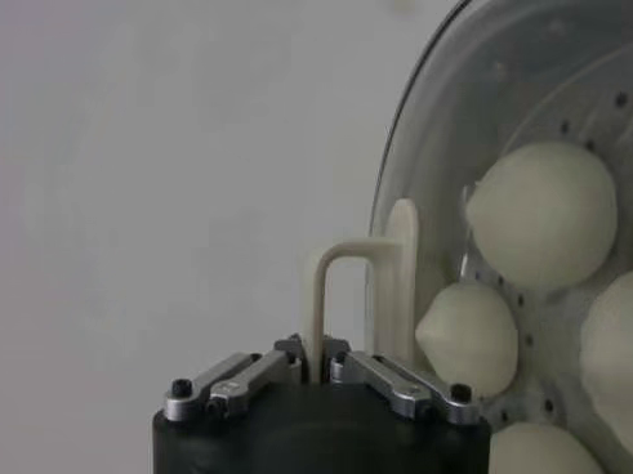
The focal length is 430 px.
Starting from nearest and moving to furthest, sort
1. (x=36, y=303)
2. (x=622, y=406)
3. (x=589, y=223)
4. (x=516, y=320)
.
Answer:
(x=622, y=406) → (x=589, y=223) → (x=516, y=320) → (x=36, y=303)

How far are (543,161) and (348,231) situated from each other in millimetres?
306

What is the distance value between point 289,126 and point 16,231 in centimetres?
33.5

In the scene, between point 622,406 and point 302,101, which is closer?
point 622,406

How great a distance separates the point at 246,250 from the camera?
1.649ft

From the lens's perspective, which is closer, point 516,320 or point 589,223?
point 589,223

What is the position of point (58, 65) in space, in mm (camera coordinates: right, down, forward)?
(-293, -195, 463)

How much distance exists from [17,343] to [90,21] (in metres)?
0.379

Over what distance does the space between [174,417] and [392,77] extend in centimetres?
46.3

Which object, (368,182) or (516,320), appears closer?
(516,320)

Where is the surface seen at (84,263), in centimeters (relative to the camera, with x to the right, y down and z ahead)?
(-27.3, 3.1, 48.2)

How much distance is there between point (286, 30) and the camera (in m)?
0.493

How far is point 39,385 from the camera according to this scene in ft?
1.558

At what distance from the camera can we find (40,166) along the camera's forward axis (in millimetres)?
463

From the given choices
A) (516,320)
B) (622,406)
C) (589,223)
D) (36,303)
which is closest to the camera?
(622,406)

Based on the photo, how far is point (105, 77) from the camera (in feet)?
1.542

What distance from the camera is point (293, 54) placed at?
49.3 cm

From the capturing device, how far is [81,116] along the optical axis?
468 mm

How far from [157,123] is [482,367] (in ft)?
1.369

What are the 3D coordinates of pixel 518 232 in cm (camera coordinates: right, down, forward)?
(9.9, -0.2, 21.3)

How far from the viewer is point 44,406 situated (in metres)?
0.476

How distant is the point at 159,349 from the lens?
493 millimetres

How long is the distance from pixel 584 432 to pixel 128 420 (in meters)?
0.464
